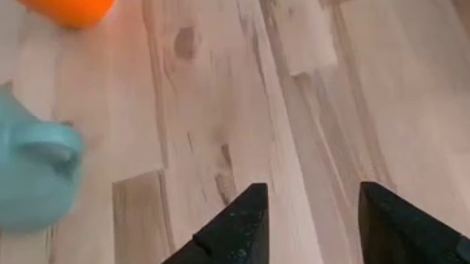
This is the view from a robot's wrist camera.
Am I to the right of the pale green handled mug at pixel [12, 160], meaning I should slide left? yes
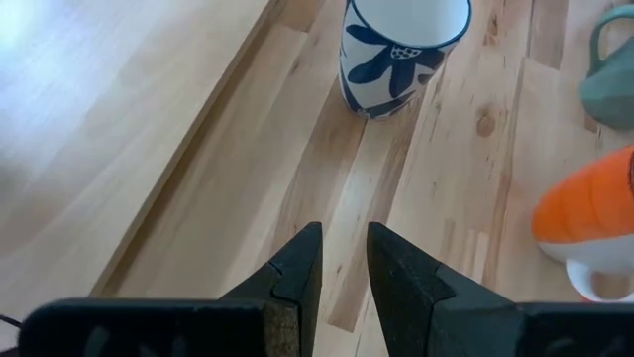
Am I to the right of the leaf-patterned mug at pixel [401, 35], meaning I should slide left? no
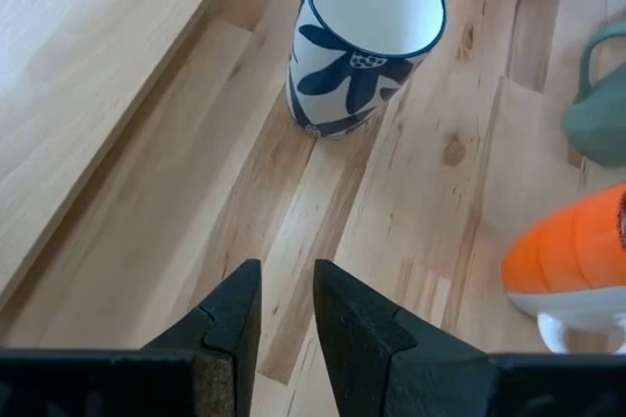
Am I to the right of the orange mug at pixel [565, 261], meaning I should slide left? no
